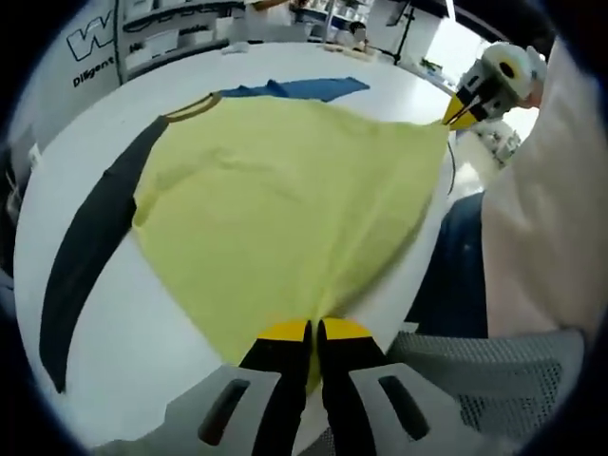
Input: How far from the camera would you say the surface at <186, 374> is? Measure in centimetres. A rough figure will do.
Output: 10
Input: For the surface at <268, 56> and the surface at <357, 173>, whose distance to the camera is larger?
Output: surface at <268, 56>
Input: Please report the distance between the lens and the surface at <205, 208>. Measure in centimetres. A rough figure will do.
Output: 18
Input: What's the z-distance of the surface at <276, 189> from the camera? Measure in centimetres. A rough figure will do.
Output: 20
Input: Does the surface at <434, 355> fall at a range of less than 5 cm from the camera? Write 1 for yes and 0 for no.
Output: 0
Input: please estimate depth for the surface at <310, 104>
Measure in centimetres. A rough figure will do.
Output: 32
